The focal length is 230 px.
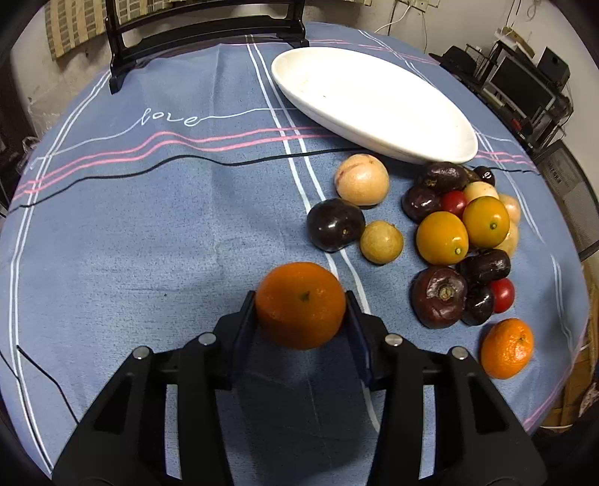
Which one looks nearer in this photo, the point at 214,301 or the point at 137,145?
the point at 214,301

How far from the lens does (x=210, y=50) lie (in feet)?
0.940

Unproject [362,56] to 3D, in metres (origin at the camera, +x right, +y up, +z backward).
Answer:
(0.098, 0.281, -0.266)

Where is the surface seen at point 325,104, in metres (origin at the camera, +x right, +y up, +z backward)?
(0.027, 0.138, -0.211)

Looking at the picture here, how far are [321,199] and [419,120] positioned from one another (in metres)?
0.191

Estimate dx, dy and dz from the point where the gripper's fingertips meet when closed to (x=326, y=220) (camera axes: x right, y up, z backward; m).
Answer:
(0.016, 0.044, -0.001)

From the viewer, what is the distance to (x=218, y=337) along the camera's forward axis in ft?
0.255

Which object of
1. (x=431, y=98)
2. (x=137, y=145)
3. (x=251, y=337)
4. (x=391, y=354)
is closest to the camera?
(x=391, y=354)

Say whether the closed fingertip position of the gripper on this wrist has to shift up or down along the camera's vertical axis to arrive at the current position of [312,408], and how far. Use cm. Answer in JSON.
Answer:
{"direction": "down", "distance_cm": 5.8}

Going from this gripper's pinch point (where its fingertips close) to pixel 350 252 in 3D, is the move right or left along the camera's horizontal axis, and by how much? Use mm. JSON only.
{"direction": "right", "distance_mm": 34}

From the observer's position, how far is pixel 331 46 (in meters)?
0.333

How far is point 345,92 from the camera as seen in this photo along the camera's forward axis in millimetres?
234

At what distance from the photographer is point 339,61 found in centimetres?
26.2

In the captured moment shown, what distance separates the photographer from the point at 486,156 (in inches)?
9.14

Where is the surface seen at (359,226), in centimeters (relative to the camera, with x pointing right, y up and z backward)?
(3.6, 0.6, -13.5)

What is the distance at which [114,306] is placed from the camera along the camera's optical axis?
0.341 feet

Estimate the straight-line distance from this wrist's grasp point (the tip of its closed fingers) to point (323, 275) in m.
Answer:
0.031

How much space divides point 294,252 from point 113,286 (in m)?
0.122

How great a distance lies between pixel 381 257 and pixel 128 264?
0.161 m

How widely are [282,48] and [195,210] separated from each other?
373 millimetres

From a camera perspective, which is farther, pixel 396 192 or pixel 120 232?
pixel 396 192

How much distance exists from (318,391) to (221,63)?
39.4 cm

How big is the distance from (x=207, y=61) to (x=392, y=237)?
35.9 centimetres

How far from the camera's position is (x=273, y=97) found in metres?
0.218

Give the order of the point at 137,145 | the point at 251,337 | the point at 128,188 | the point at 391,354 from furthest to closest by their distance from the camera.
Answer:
the point at 137,145 > the point at 128,188 > the point at 251,337 > the point at 391,354

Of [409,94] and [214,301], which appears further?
[409,94]

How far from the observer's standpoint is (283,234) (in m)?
0.145
